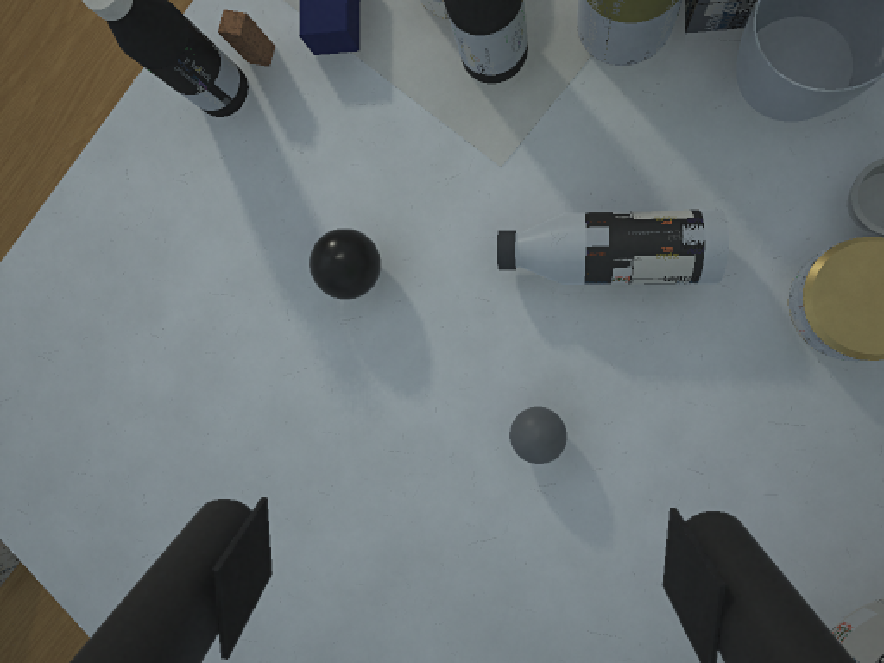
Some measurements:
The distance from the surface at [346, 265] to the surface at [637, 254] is 0.212 metres.
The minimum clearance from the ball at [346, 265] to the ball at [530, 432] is 0.152 metres.
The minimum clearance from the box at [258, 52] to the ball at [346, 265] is 0.173 metres.
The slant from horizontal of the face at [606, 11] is 90°.
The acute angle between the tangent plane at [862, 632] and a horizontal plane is 81°.
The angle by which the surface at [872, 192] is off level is 0°.
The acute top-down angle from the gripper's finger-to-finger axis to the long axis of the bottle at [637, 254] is 0°.
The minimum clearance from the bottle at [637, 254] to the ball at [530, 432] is 0.094 metres.
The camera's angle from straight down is 11°.
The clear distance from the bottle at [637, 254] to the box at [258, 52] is 0.261 metres.
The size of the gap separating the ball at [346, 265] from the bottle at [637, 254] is 0.094 metres.
